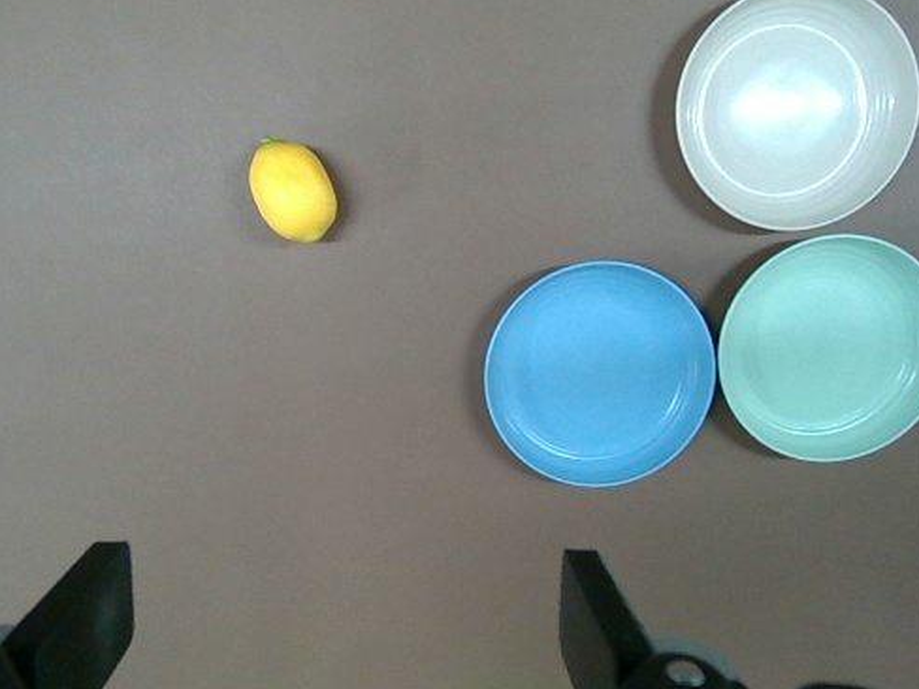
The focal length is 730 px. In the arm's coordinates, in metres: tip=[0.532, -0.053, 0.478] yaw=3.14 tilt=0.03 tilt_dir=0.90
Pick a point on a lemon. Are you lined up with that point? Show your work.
Lemon: at (289, 179)
Going straight down, the gripper lands at: (393, 318)
Gap right in the picture ≈ -0.077 m
Gap up in the picture ≈ 0.118 m
Picture right, in the arm's axes = (cos(yaw), sin(yaw)) = (cos(3.14), sin(3.14)) = (-1.000, 0.002)
Picture up, in the arm's axes = (-sin(yaw), cos(yaw)) = (-0.002, -1.000)
Move = gap right · picture right + gap up · picture up = -0.077 · (-1.000, 0.002) + 0.118 · (-0.002, -1.000) = (0.077, -0.118) m
New position = tip + move = (0.532, -0.053) + (0.077, -0.118) = (0.609, -0.171) m
Length of the move = √(0.077² + (-0.118)²) = 0.141 m
Lined up (within 0.02 m)? 0.141 ≥ 0.02, so no
